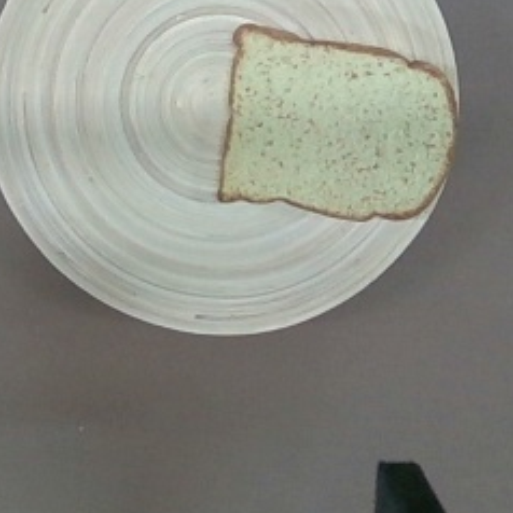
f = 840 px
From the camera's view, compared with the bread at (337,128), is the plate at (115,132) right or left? left
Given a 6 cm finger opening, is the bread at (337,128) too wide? Yes.
